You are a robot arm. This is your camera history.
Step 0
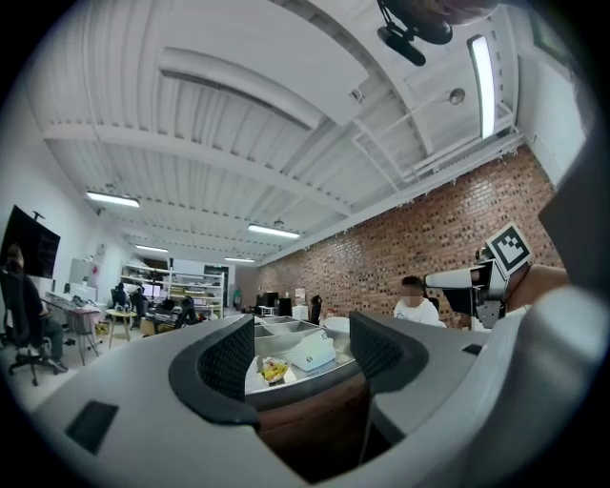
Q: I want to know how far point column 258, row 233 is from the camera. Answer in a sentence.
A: I'd estimate 4.14m.
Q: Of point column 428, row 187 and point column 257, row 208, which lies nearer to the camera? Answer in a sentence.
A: It looks like point column 428, row 187 is nearer.
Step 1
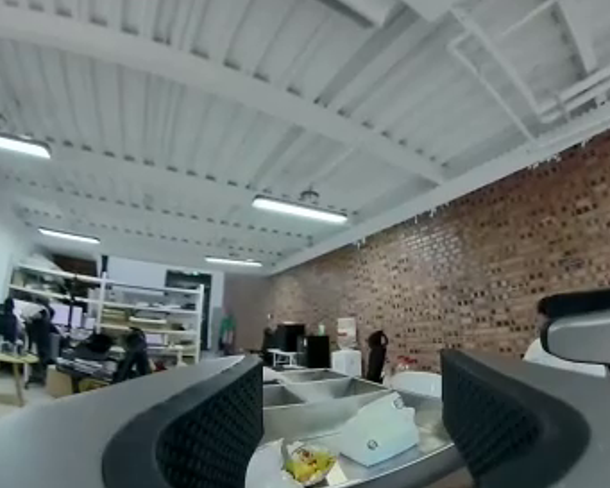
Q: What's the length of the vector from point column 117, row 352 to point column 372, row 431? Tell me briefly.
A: Straight line: 2.55m.
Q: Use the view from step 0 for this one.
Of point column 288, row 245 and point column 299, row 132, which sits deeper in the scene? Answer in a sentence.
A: Point column 288, row 245 sits farther back.
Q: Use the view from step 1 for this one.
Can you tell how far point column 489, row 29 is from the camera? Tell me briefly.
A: 1.19m, roughly.
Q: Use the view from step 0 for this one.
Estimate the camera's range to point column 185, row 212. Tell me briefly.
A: Roughly 2.62m.
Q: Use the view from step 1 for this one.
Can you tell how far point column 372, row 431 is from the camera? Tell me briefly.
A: Somewhere near 0.42m.
